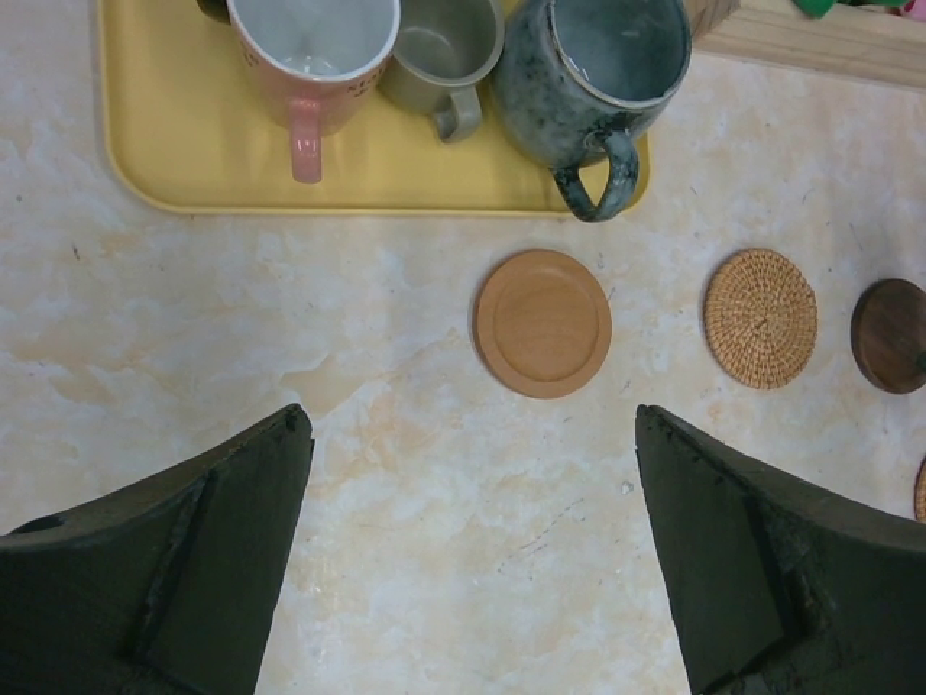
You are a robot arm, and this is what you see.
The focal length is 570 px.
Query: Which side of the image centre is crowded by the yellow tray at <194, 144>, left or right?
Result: left
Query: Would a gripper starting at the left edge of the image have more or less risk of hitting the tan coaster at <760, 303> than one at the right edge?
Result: less
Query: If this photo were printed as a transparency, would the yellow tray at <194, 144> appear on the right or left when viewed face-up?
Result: left
